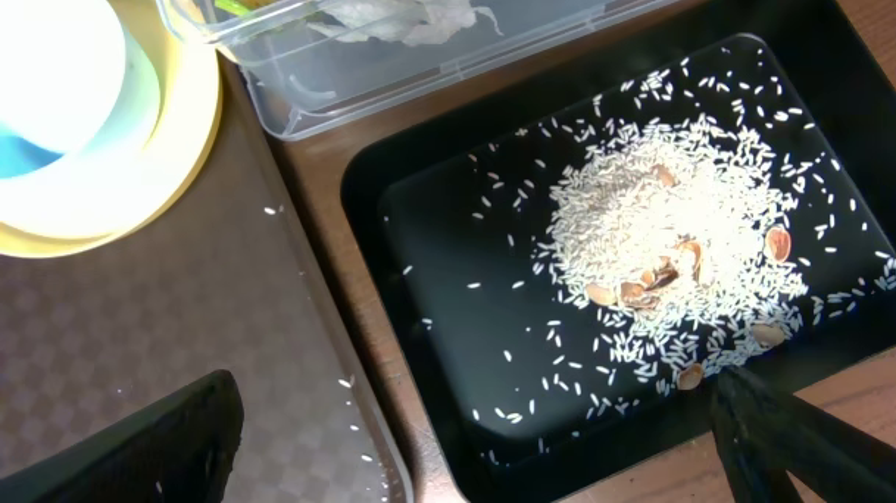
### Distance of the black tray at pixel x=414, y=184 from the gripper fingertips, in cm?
19.3 centimetres

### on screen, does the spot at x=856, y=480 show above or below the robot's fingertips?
below

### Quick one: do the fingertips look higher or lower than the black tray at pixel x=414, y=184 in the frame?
lower

